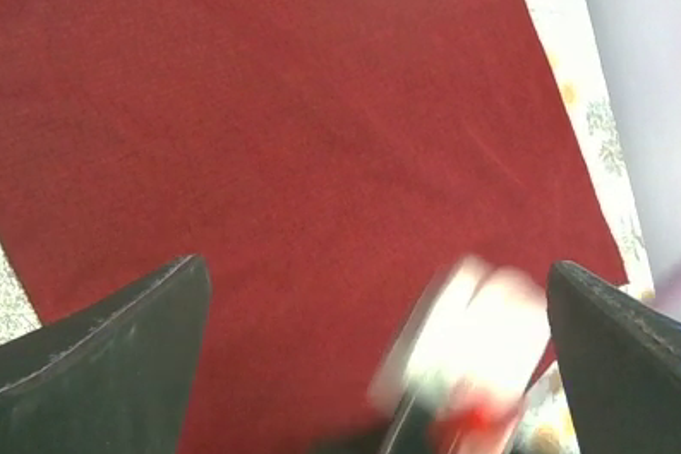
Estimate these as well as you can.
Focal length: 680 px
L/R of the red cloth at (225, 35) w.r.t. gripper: left
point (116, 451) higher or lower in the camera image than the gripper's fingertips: lower
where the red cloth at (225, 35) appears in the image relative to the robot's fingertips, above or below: above
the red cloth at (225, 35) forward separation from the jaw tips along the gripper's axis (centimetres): 27
